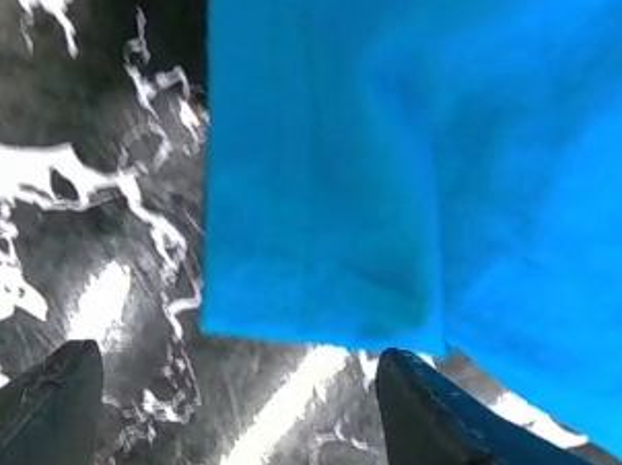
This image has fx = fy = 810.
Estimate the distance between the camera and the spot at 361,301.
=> 15.5 centimeters
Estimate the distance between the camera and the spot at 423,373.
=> 13.1 centimeters
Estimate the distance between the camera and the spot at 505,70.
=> 13.4 centimeters
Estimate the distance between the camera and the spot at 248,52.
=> 13.0 centimeters
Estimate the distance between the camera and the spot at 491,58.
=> 13.3 centimeters
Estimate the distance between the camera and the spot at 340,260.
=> 15.1 centimeters
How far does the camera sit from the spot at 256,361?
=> 18.1 centimeters
